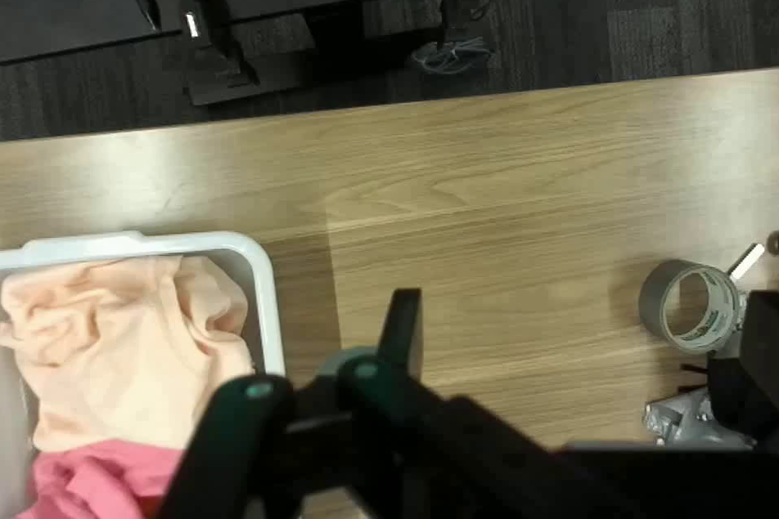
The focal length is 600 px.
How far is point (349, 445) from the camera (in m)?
0.11
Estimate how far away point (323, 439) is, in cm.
11.1
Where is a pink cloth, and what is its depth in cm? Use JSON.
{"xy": [100, 480], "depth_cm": 53.7}
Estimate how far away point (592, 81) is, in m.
1.39
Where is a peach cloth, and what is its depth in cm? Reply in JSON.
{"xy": [122, 329], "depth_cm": 44.8}
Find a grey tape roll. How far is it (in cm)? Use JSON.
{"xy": [704, 337], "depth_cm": 60.8}
